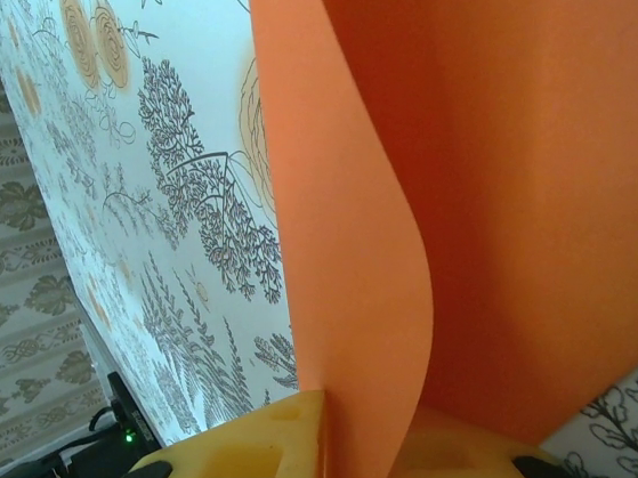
[request] What's the horizontal offset of the orange sheet at (527, 94) from the tool tip in this view?
(A) right 2.0 cm (B) left 2.0 cm
[reply] (A) right 2.0 cm
